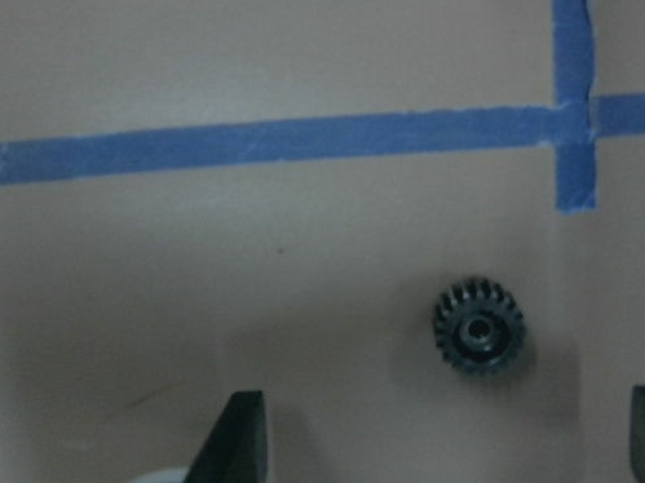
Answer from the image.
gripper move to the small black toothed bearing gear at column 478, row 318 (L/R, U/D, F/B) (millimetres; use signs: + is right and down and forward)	(+7, -27, -13)
